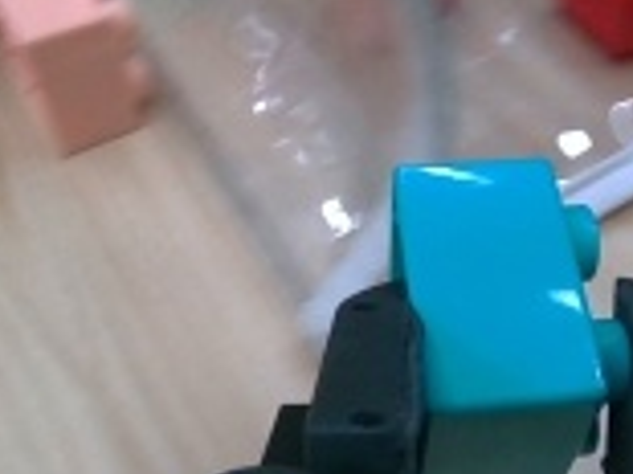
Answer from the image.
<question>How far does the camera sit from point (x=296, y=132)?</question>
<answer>Around 21 cm.</answer>
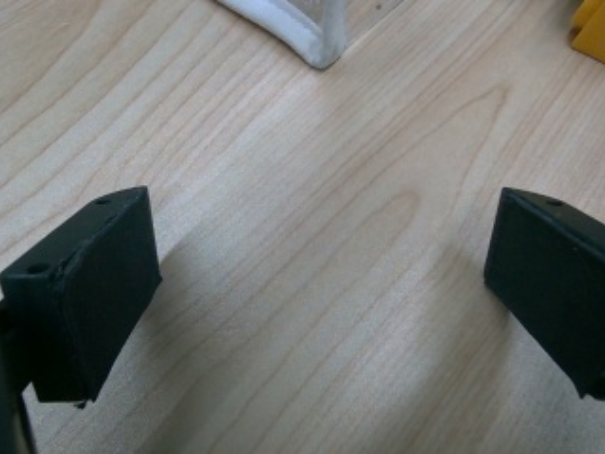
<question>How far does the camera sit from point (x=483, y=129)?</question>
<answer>Around 12 cm.</answer>
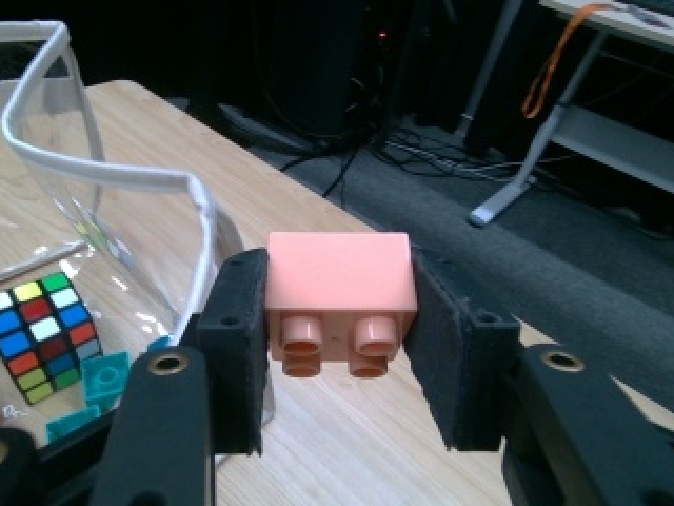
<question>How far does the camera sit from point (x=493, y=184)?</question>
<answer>Around 194 cm.</answer>
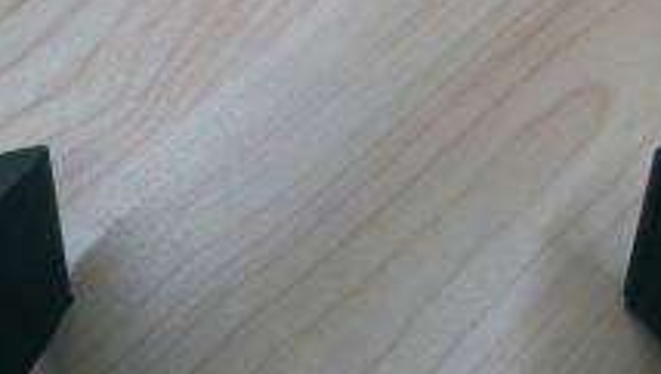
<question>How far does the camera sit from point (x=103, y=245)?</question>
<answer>Around 10 cm.</answer>
